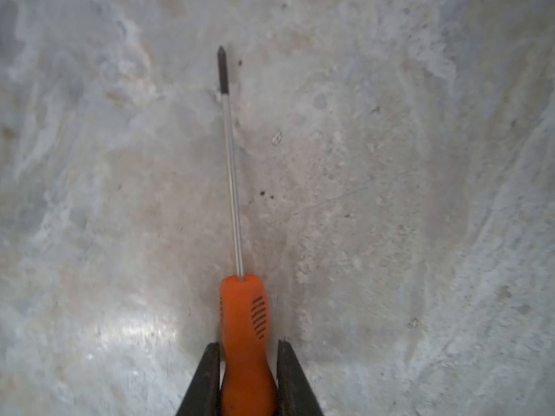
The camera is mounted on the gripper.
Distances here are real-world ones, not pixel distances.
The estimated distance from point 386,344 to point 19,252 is 155 mm.
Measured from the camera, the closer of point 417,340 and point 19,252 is point 19,252.
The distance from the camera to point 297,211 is 93 mm.
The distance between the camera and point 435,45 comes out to 94 mm.
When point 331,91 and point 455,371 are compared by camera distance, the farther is point 455,371.
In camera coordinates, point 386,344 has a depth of 106 mm.
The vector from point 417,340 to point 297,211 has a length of 77 mm.
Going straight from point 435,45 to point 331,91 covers 40 mm.
